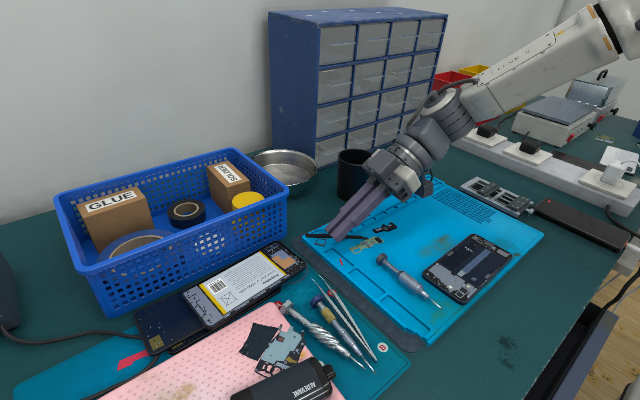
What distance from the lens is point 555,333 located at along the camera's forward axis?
44.4 cm

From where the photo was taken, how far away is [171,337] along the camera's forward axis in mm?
400

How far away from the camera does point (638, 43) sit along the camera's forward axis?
1.157 ft

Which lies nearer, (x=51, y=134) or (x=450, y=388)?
(x=450, y=388)

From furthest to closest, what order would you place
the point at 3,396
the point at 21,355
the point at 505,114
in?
the point at 505,114 > the point at 21,355 > the point at 3,396

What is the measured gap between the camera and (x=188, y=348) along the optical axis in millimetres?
396

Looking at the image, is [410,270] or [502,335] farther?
[410,270]

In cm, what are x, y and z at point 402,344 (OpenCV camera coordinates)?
(10.2, 17.8, 41.8)

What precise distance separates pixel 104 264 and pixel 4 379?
154 mm

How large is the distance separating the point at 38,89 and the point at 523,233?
33.00 inches

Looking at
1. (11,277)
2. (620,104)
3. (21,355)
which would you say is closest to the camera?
(21,355)

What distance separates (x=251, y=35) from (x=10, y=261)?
573 mm

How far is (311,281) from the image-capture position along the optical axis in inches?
19.42

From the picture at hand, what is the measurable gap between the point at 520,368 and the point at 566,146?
78.2cm

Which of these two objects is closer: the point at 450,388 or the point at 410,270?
the point at 450,388

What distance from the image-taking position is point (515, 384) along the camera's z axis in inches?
15.19

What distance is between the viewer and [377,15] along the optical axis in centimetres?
70.6

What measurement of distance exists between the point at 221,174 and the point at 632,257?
736 millimetres

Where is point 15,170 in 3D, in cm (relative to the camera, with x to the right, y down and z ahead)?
(-50.1, -4.9, 55.9)

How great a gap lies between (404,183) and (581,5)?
175.6 centimetres

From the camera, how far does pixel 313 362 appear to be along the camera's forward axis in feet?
1.213

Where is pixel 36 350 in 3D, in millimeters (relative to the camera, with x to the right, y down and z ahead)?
(-326, 173, 391)

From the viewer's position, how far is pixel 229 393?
357 millimetres
